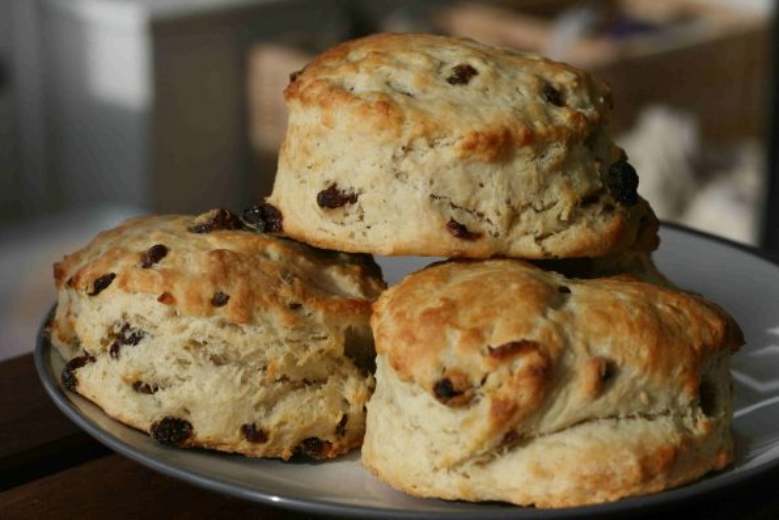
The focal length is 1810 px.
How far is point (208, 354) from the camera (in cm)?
33.7
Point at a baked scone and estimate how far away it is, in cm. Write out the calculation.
Position in the image: (454, 155)
Opposite edges: (287, 131), (635, 181)
Apparent span = √((635 − 287)² + (181 − 131)²) = 352 px
Physical span ≈ 6.7 cm
Depth = focal length × physical span ÷ apparent span = 1810 × 6.7 ÷ 352 = 34.5 cm
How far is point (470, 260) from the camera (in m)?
0.341
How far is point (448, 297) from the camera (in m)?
0.321
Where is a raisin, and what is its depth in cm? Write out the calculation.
Position in the image: (215, 222)
Opposite edges: (187, 228), (241, 220)
Apparent span = √((241 − 187)² + (228 − 220)²) = 55 px
Physical span ≈ 1.1 cm
Depth = focal length × physical span ÷ apparent span = 1810 × 1.1 ÷ 55 = 36.2 cm
